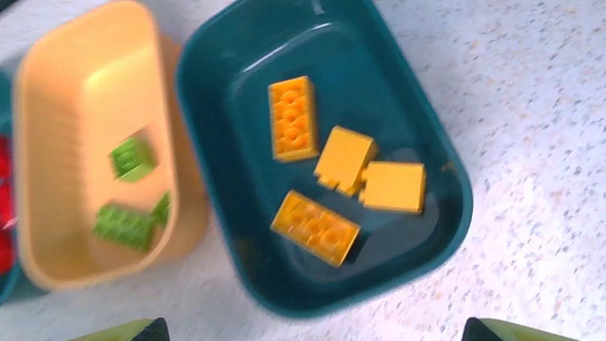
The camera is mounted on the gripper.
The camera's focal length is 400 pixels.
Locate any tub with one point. column 359, row 64
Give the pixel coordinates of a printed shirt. printed shirt not visible
